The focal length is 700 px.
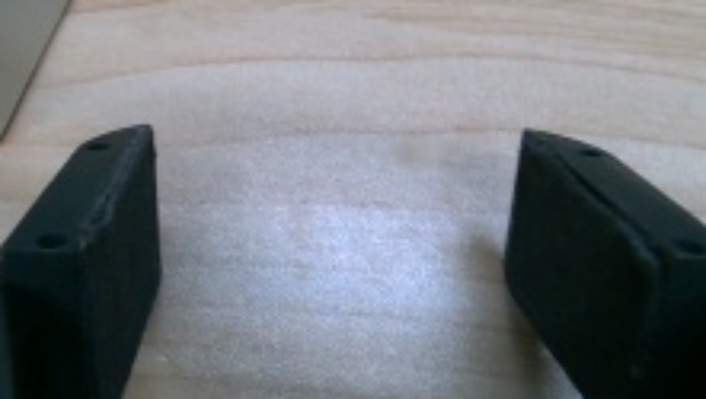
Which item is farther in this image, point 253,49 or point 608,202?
point 253,49

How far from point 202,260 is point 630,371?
62mm

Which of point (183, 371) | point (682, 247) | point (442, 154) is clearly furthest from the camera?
point (442, 154)

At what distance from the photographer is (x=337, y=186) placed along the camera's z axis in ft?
0.377

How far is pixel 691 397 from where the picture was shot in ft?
0.243

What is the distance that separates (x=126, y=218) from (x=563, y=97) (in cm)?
8.3

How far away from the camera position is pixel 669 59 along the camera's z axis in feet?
0.440

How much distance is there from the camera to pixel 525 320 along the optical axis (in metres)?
0.109

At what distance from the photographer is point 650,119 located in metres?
0.128

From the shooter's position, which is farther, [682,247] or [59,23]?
[59,23]

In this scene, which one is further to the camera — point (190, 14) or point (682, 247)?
point (190, 14)

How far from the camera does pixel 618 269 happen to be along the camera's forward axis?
74 mm

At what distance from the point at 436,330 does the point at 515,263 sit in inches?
0.61

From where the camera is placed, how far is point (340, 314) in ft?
0.347

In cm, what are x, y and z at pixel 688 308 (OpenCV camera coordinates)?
(3.1, 1.0, 7.0)

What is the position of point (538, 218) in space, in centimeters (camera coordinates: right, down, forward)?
(2.3, 0.2, 9.0)

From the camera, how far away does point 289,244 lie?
0.110 meters

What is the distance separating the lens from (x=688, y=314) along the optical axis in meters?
0.070

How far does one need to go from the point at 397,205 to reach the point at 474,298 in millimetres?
19

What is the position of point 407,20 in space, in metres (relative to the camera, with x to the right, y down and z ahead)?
(0.010, -0.034, 0.132)

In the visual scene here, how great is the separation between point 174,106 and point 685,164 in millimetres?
88

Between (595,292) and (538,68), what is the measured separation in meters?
0.063

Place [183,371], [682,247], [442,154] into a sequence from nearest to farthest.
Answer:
[682,247] < [183,371] < [442,154]
